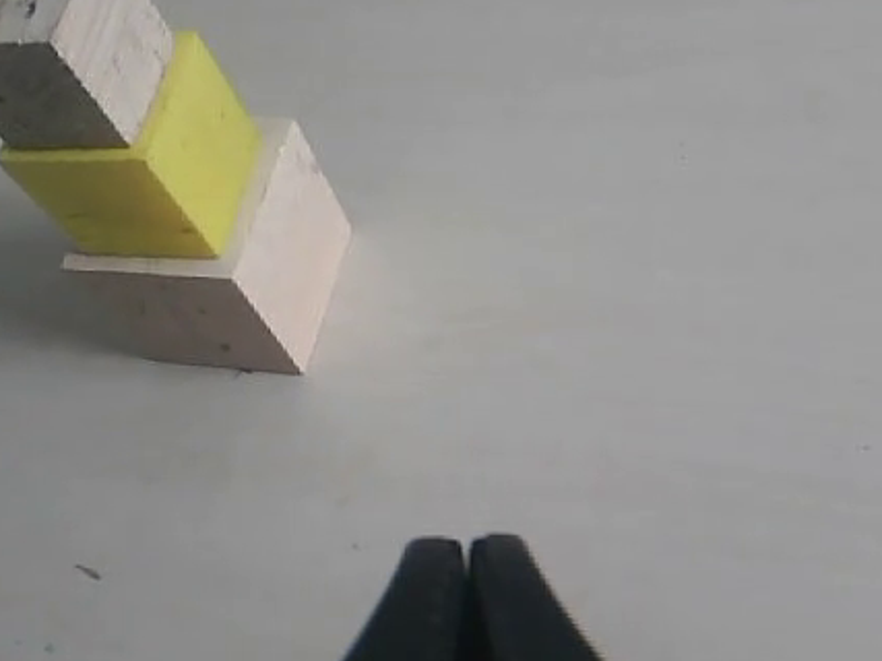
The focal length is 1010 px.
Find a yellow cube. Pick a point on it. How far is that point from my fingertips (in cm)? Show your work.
Where the fingertips would meet: pixel (467, 617), depth: about 12.0 cm
Yellow cube: pixel (160, 195), depth: about 36.2 cm
Ahead = object depth - fingertip depth = 36.2 - 12.0 = 24.2 cm
Right of the fingertips: about -10.6 cm
Down from the fingertips: about -8.2 cm
Distance = sqrt(ahead^2 + right^2 + down^2) = sqrt(24.2^2 + (-10.6)^2 + (-8.2)^2) = 27.7 cm
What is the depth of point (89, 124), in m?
0.338
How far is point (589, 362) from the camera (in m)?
0.424
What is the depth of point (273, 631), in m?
0.396
